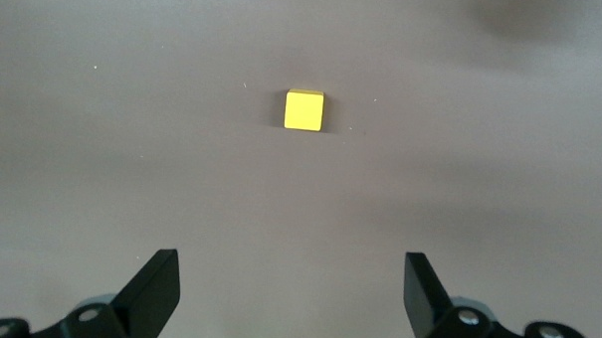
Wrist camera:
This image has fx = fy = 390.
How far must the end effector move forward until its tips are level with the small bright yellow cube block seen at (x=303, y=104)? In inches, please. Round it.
14 inches
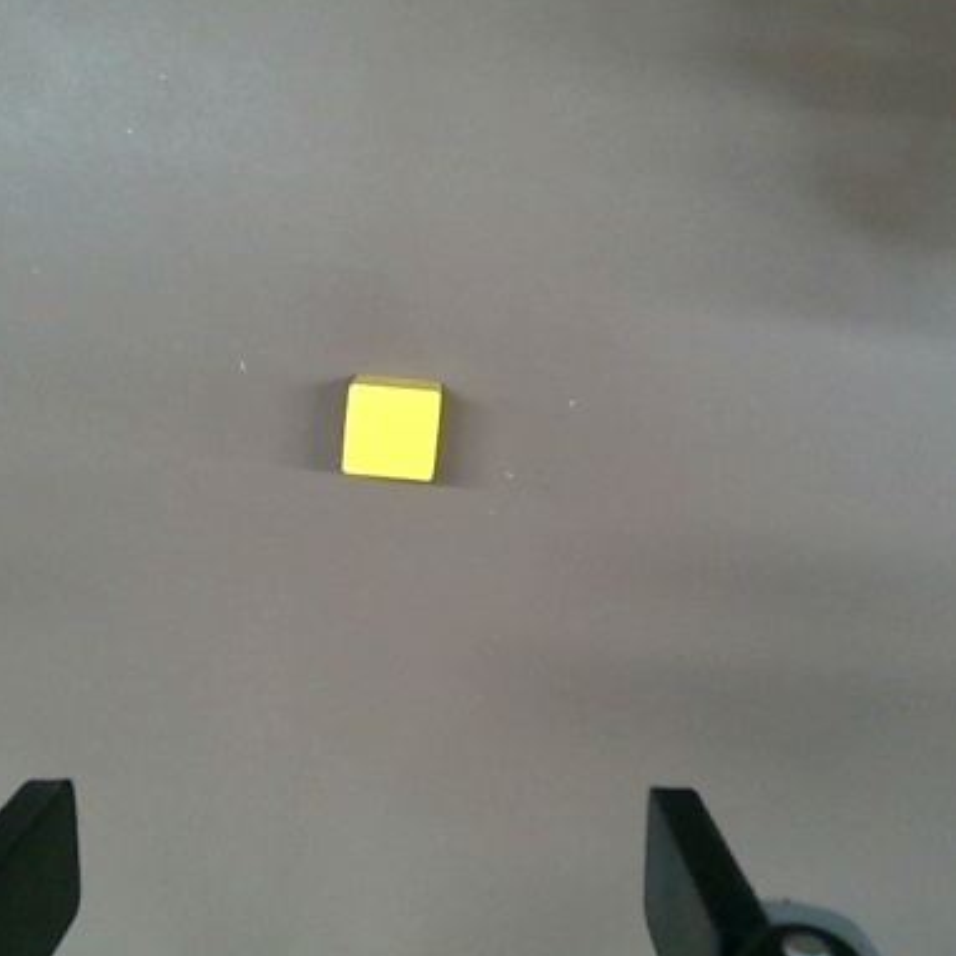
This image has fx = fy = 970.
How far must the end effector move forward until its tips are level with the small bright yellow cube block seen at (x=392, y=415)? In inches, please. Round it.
14 inches
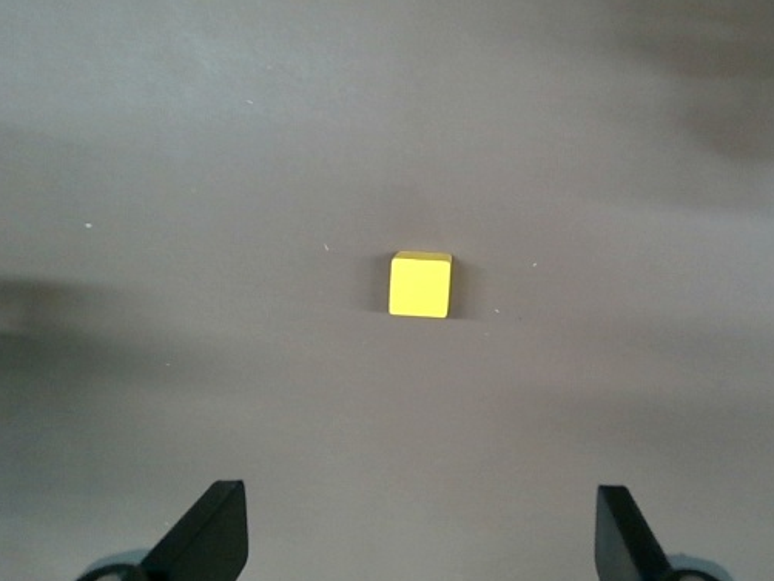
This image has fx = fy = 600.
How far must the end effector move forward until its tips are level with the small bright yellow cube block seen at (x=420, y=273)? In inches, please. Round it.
14 inches
